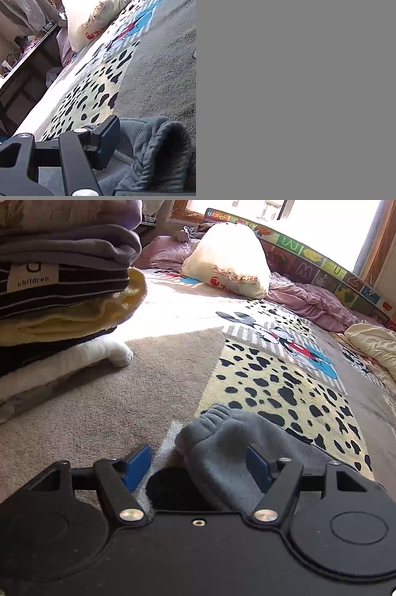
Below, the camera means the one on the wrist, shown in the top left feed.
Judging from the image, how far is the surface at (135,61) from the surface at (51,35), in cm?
Looks like 173.4 centimetres.

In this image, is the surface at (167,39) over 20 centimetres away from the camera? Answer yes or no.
Yes.

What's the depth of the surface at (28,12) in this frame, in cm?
About 194.1 centimetres from the camera.

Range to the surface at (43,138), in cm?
Depth: 60.1 centimetres.

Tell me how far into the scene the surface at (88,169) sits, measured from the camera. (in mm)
Approximately 76 millimetres.

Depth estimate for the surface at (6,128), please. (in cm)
Maybe 178.4 centimetres.

